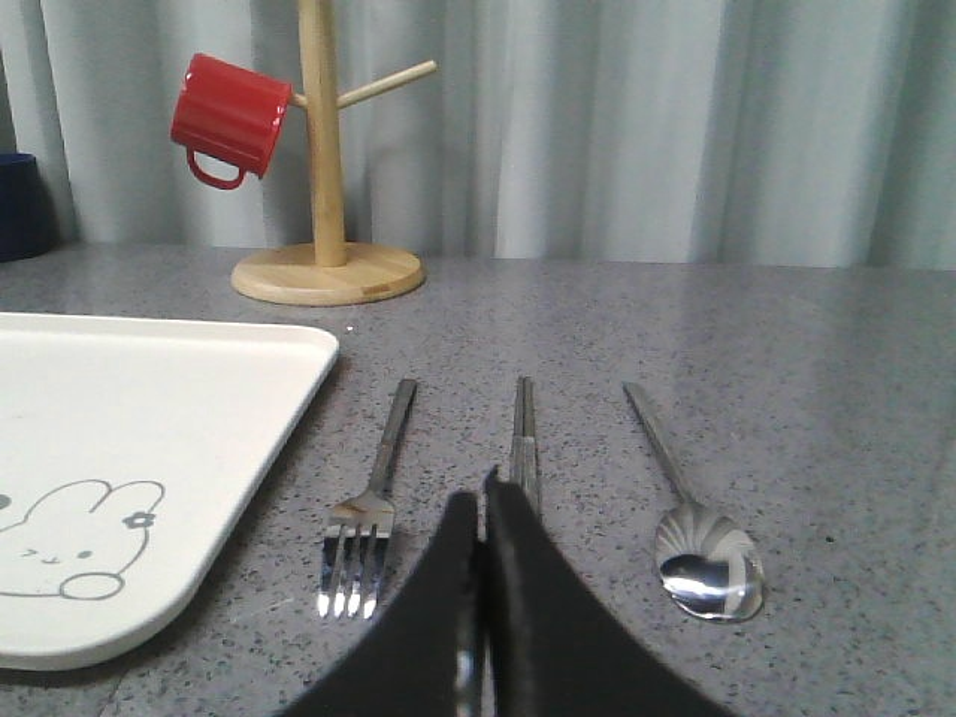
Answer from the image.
### Which direction must the white plate at x=144, y=426 be moved, horizontally, to be centred in the photograph?
right

### To bring the spoon at x=708, y=560 to the steel fork at x=363, y=519, should the robot move it toward the left or the right side of the image?
left

### Direction in the image for moving the spoon at x=708, y=560 to the white plate at x=144, y=426? Answer up or down.
up

